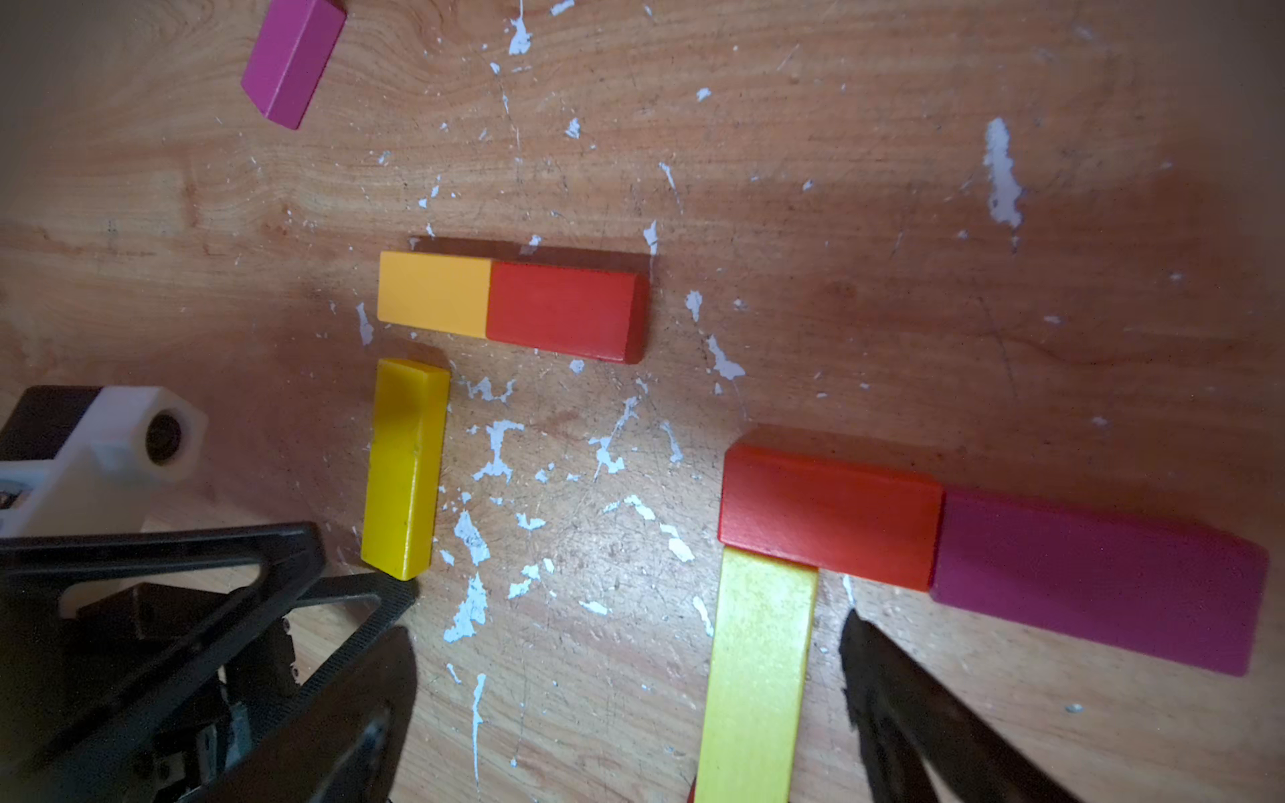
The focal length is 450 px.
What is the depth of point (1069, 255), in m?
0.119
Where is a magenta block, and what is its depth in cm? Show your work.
Location: (1148, 587)
Edges: (1083, 638), (1112, 515)
Size in pixels = sqrt((1112 - 1083)**2 + (638 - 515)**2) = 126 px
Physical size ~ 2.9 cm
Depth = focal length * physical size / size in pixels = 450 * 2.9 / 126 = 10.4 cm
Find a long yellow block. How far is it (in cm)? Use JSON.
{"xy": [435, 291], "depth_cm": 18.6}
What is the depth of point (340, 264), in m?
0.230
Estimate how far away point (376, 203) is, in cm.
21.8
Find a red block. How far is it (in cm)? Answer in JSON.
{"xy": [569, 310], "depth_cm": 16.1}
